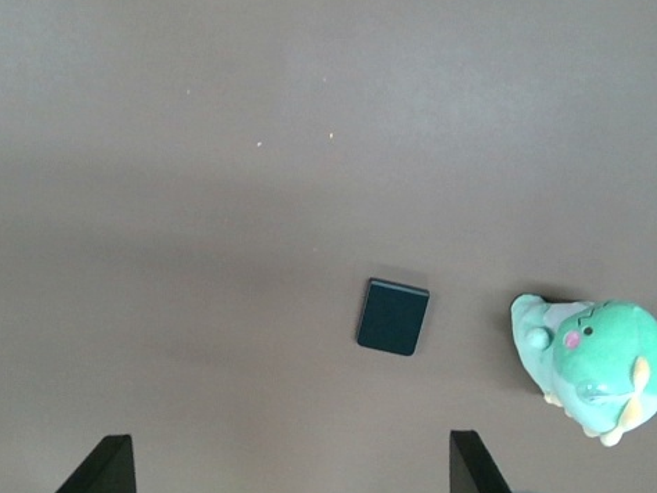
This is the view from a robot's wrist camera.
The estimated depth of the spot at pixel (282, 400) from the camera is 27.0 inches.
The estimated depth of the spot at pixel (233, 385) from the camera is 26.9 inches.
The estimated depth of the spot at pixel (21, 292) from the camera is 26.5 inches.
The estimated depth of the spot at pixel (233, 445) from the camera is 27.6 inches.
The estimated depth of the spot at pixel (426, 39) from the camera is 23.1 inches.
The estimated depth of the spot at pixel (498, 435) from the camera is 26.7 inches.
